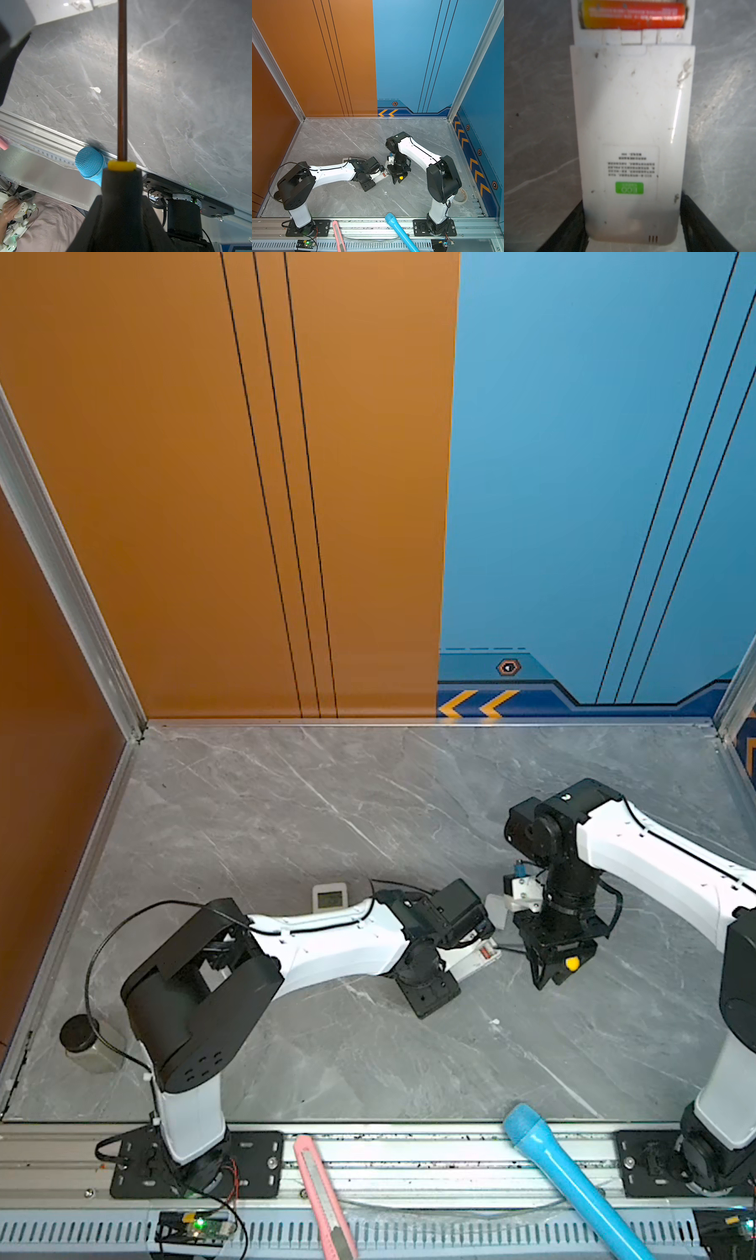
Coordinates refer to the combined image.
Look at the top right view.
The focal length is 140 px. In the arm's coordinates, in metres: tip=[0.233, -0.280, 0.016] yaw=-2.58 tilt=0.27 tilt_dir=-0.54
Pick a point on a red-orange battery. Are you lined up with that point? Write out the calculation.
Red-orange battery: pixel (634, 15)
Going straight down, the gripper lands at: (634, 205)
Offset right in the image ~ 0.001 m
Offset up in the image ~ 0.100 m
Image right, in the arm's axes = (cos(yaw), sin(yaw)) = (cos(-2.58), sin(-2.58)) = (-0.846, -0.533)
Image up, in the arm's axes = (-sin(yaw), cos(yaw)) = (0.533, -0.846)
Move = offset right * image right + offset up * image up = 0.001 * (-0.846, -0.533) + 0.100 * (0.533, -0.846) = (0.052, -0.085) m
New position = tip + move = (0.233, -0.280) + (0.052, -0.085) = (0.285, -0.365) m
Distance to move = sqrt(0.052**2 + (-0.085)**2) = 0.100 m
Lined up (within 0.02 m)? 0.100 >= 0.02, so no
